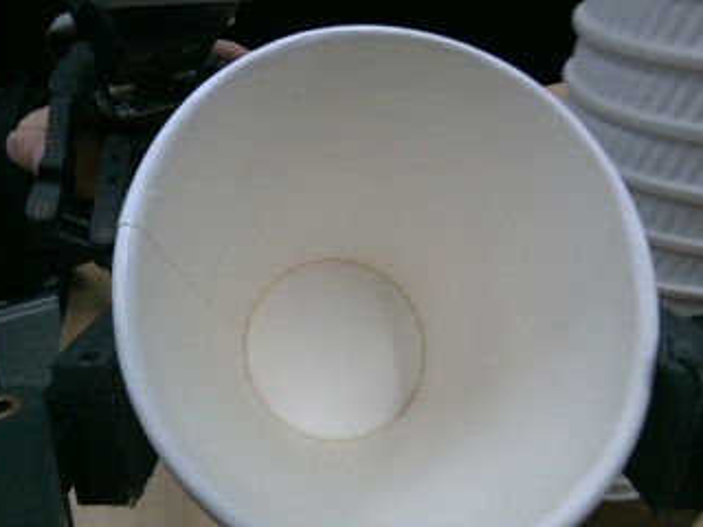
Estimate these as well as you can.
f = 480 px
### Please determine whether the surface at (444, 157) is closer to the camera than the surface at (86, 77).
yes

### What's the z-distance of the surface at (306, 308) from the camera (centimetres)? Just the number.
11.6

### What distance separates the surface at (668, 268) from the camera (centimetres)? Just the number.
13.2

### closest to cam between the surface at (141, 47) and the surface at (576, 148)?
surface at (576, 148)

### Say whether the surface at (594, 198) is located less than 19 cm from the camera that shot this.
yes

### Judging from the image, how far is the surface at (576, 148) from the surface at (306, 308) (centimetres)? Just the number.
6.8

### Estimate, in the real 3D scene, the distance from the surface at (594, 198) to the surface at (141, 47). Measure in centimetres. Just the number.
17.0

